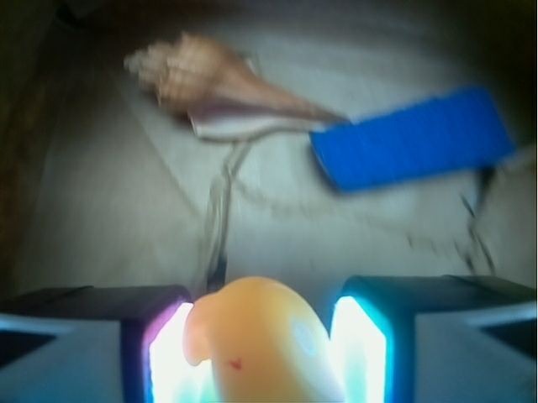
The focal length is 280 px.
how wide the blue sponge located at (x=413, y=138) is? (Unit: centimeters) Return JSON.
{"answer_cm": 2.5}

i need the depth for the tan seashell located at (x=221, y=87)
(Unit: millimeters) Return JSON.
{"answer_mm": 98}

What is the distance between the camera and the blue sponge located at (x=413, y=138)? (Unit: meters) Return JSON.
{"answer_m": 0.093}

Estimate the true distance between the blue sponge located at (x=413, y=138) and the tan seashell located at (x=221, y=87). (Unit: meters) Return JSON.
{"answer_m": 0.069}

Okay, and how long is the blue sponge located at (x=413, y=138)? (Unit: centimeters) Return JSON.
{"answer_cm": 6.6}

